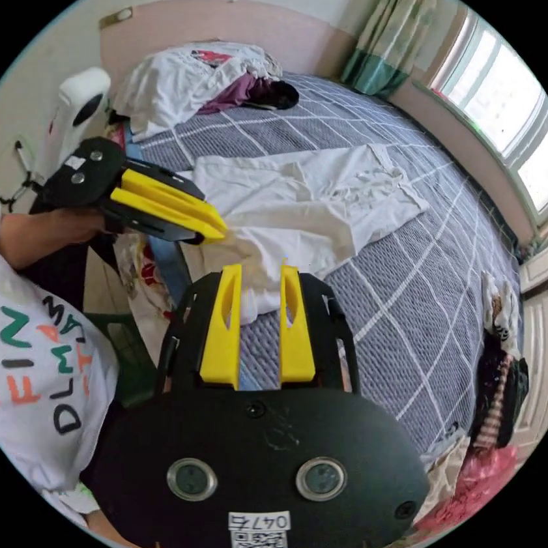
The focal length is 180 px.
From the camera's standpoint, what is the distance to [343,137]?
1.404 ft

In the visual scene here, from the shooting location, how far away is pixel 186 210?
0.480 feet

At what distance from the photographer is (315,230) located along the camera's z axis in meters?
0.232

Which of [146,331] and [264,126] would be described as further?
[264,126]

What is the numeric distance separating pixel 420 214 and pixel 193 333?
57.1 cm

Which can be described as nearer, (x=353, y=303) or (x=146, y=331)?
(x=146, y=331)

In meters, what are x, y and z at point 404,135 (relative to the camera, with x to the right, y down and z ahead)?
(0.704, -0.723, 0.651)

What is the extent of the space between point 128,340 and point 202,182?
620 mm

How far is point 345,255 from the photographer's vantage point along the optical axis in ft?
0.797

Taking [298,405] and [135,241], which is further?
[135,241]

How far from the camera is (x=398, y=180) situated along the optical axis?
0.369 meters

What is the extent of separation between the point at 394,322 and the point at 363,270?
102 mm

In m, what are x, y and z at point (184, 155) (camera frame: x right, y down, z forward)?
(-0.169, -0.223, 0.276)

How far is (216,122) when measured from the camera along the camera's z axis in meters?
0.330

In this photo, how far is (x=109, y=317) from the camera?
15.69 inches

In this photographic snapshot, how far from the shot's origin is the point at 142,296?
20.0 centimetres

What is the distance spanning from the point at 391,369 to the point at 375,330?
7.0 centimetres

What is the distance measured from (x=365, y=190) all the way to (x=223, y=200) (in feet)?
0.890

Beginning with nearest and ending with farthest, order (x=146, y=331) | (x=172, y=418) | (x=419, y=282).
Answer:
(x=172, y=418) < (x=146, y=331) < (x=419, y=282)

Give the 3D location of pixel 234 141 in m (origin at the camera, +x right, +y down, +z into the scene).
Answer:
(-0.079, -0.272, 0.313)

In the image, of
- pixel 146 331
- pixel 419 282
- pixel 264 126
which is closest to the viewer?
pixel 146 331

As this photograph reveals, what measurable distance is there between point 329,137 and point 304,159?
19.4 centimetres

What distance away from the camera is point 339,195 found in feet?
0.976
